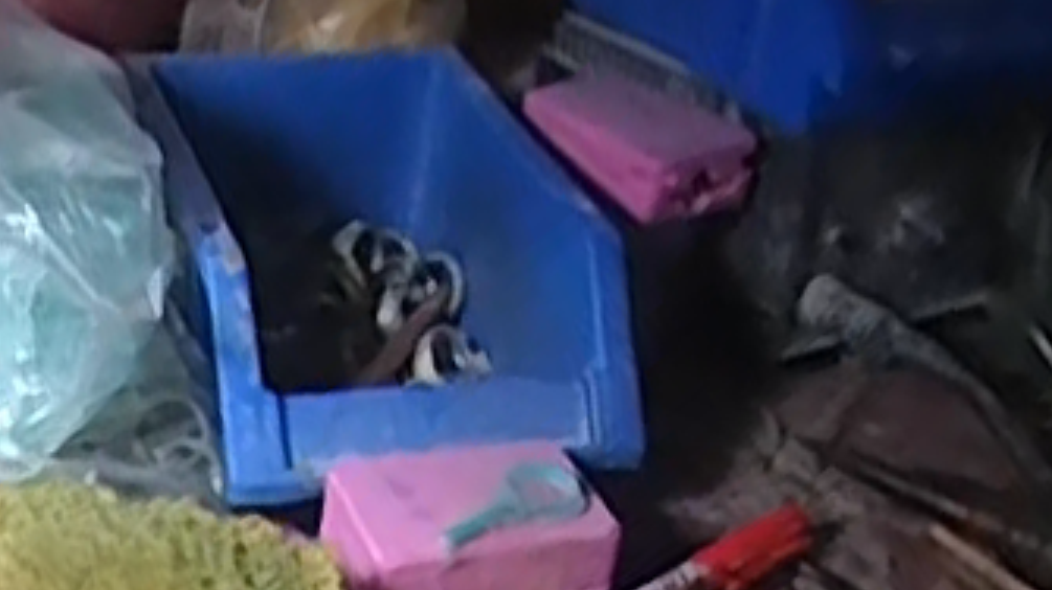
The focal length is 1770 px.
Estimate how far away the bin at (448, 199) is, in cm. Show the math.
Edges: (185, 270), (626, 270)
True size ≈ 13.7 cm
Size in pixels = 626 - 185 = 441 px
Distance from the camera = focal length · true size / size in pixels = 1770 · 13.7 / 441 = 55.0 cm
